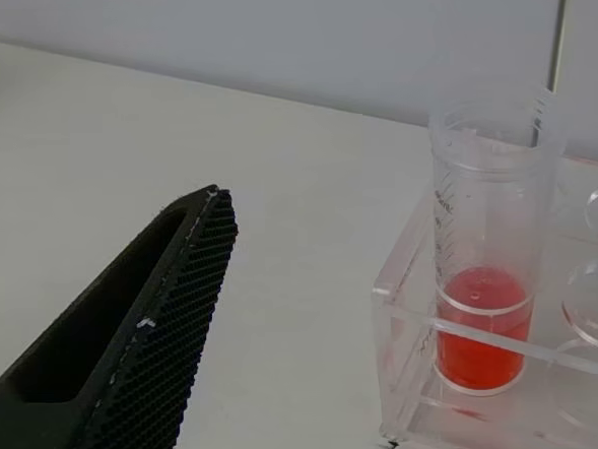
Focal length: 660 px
Between the surface at 321,136 and the surface at 579,60, the greater distance from the camera belongs to the surface at 321,136.
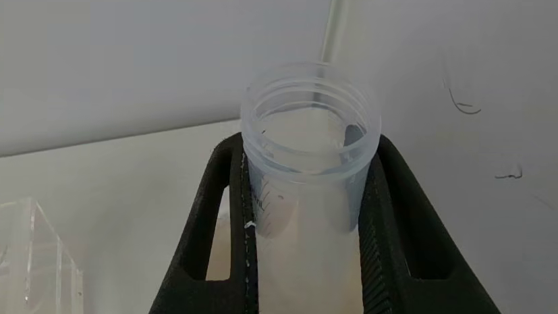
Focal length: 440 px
Between the surface at 141,13 and the surface at 478,24, the greater distance from the camera belongs to the surface at 141,13.
